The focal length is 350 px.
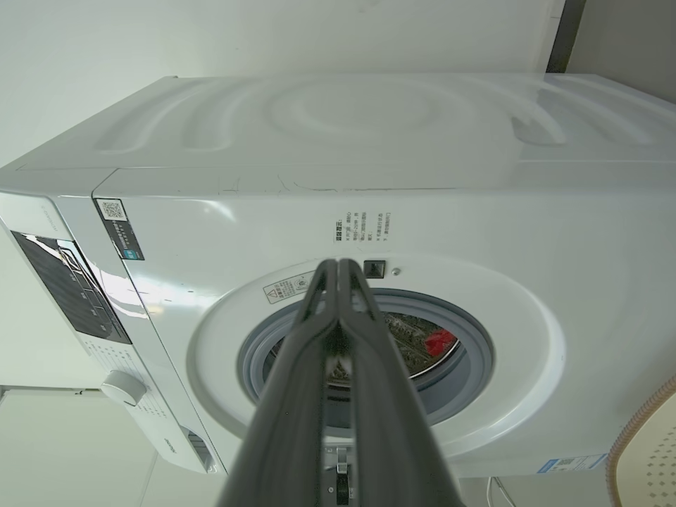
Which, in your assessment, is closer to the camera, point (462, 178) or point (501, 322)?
point (462, 178)

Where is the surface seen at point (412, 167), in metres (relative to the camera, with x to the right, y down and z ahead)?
(0.068, -0.079, 0.317)

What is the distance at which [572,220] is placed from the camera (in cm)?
30.0

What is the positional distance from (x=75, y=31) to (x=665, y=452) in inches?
49.47

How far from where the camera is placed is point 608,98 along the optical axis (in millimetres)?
530

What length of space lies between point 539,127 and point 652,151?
0.115 metres

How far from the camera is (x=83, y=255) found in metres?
0.323

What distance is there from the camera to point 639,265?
1.092ft

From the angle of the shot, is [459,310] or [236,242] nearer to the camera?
[236,242]

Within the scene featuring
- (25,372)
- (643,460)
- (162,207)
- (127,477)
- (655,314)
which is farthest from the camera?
(25,372)

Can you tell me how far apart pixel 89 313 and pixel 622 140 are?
618mm

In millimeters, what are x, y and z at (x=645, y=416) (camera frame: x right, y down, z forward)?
(375, 199, 413)

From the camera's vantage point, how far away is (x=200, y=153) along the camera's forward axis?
344 millimetres

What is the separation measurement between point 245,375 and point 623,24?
86.5cm

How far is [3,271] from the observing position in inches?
42.90

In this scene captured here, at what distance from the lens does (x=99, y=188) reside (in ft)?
0.953

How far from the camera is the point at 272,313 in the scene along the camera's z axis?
1.295ft

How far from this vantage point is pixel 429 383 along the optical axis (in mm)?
595

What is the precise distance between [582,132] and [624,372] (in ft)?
1.018

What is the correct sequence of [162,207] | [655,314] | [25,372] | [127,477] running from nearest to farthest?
[162,207]
[655,314]
[127,477]
[25,372]

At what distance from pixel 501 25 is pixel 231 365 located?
0.834 meters

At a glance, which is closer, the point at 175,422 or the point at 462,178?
the point at 462,178

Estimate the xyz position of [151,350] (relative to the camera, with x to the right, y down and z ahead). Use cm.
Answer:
(-22.0, 11.4, 40.7)
